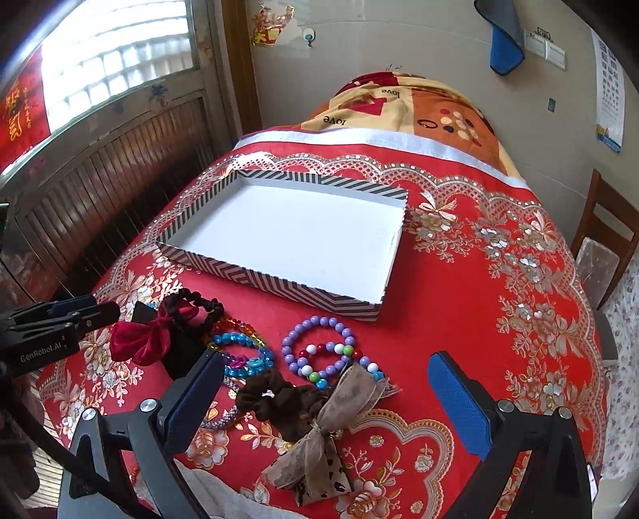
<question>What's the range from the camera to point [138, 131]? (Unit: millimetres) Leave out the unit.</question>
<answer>388</answer>
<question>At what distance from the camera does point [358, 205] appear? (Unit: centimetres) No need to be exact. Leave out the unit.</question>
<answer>38</answer>
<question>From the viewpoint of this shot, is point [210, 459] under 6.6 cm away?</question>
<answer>No</answer>
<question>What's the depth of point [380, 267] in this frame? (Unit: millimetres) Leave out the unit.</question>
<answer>292</answer>
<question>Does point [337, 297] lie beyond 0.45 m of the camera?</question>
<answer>No</answer>
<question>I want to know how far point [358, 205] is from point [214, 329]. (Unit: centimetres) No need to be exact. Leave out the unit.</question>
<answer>28</answer>
